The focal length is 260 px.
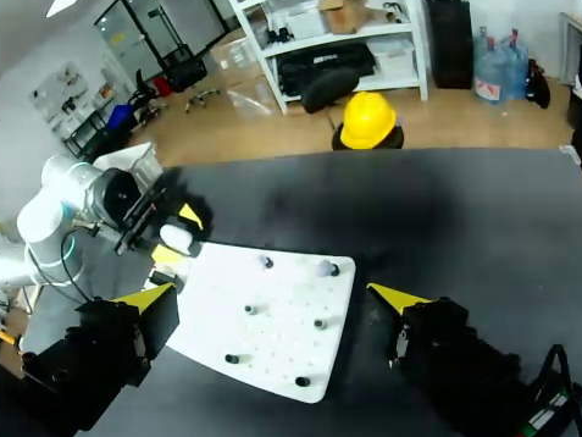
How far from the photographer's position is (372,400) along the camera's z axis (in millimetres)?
185

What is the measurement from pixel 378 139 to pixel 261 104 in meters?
1.408

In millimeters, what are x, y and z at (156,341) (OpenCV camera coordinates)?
(-50, 48, 81)

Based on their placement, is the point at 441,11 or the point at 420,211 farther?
the point at 441,11

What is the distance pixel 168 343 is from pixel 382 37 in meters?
2.080

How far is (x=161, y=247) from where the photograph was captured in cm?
36.4

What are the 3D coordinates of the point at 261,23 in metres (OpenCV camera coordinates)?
(-0.220, -1.556, 1.636)

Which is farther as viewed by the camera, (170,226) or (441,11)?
(441,11)

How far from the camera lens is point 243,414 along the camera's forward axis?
209 mm

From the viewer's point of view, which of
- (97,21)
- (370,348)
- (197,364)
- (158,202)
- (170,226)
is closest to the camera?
(370,348)

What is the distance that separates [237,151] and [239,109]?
471 millimetres

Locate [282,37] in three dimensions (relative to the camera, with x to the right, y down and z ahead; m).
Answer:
(-0.049, -1.327, 1.562)

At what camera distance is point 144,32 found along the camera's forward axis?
10.159ft

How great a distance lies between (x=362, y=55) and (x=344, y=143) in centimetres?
108.5

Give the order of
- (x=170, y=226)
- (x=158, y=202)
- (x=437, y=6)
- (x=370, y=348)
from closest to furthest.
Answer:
1. (x=370, y=348)
2. (x=170, y=226)
3. (x=158, y=202)
4. (x=437, y=6)

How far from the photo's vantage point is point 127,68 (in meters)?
3.664

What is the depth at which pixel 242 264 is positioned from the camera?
322 mm

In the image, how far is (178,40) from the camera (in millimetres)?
3229

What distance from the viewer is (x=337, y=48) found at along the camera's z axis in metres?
1.665

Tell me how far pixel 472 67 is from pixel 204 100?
9.722ft

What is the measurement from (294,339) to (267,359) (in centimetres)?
3.5

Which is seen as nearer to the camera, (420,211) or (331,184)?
(420,211)

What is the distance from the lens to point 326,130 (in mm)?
1739
